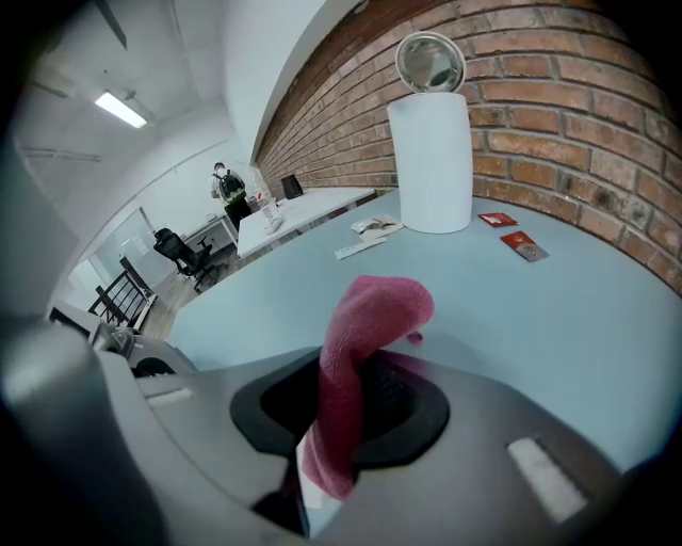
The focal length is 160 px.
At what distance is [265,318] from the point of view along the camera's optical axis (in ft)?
0.667

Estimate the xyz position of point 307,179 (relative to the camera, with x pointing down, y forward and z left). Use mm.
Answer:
(-705, 1180, 293)

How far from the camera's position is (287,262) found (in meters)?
0.309

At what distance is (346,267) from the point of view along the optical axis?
0.245 meters

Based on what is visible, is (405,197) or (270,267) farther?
(270,267)

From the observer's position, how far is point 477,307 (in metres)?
0.133

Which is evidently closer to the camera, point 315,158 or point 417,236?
point 417,236

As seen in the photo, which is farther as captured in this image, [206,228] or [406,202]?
[206,228]

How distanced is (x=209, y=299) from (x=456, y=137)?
0.529 meters

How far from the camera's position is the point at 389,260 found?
230mm

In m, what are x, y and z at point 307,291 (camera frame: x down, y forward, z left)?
(0.034, 0.225, 0.052)

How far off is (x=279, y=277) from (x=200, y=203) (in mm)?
3753

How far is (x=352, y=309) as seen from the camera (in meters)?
0.098

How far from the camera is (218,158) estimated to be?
2346 millimetres

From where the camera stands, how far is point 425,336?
13.1cm

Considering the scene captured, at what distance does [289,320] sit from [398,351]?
131 mm

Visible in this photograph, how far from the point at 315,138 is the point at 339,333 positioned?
106.2 centimetres

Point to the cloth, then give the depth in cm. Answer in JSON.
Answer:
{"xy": [357, 363], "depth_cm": 9.0}
